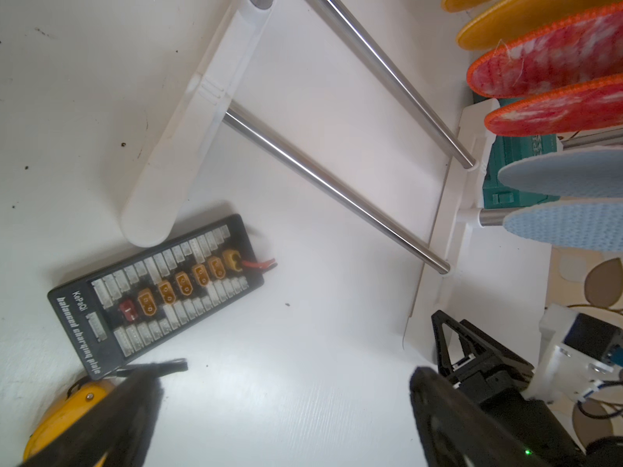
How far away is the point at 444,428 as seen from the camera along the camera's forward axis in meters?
0.081

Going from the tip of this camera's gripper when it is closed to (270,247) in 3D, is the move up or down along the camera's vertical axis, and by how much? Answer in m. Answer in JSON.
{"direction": "up", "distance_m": 0.037}

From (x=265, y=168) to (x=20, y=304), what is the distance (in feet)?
0.685

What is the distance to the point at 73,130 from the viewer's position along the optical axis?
0.172 meters

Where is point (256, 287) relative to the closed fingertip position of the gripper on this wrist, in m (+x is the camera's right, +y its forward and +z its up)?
(-0.042, 0.140, 0.004)

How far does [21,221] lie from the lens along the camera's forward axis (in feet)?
0.513

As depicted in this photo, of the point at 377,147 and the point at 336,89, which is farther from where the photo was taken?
the point at 377,147

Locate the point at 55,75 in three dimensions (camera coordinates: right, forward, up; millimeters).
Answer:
(-181, 166, 105)

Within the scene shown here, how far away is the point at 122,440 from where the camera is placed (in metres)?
0.073

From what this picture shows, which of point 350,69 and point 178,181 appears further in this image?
point 350,69

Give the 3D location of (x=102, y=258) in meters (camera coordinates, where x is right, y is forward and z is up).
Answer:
(-0.158, 0.182, -0.018)

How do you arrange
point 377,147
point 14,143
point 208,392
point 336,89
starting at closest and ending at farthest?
point 14,143 < point 208,392 < point 336,89 < point 377,147

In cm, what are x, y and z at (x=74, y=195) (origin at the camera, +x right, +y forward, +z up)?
(-17.2, 17.2, 2.6)

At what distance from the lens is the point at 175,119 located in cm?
18.1

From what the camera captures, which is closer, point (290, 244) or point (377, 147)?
point (290, 244)

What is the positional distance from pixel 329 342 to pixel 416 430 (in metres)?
0.220

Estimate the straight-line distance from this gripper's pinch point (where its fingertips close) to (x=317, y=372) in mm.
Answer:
224

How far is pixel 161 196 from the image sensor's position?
17.0 cm

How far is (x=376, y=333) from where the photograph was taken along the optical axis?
0.350 metres

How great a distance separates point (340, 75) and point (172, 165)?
0.756ft

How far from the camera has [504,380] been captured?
267mm

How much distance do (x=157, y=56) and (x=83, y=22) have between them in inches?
1.95

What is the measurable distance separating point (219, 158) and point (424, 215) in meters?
0.309

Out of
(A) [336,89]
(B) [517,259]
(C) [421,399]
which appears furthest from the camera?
(B) [517,259]

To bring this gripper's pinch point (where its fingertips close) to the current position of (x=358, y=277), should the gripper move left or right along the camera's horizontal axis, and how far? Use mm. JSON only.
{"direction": "right", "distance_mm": 66}

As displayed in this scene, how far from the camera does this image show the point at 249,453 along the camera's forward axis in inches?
9.92

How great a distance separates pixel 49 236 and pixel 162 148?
9.8 cm
